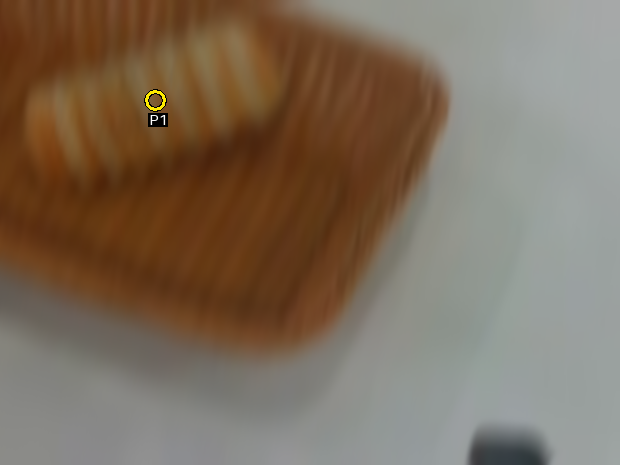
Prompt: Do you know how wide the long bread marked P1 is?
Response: approximately 6.3 centimetres

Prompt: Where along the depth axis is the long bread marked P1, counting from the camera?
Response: approximately 60.1 centimetres

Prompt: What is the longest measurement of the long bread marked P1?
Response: approximately 14.1 centimetres

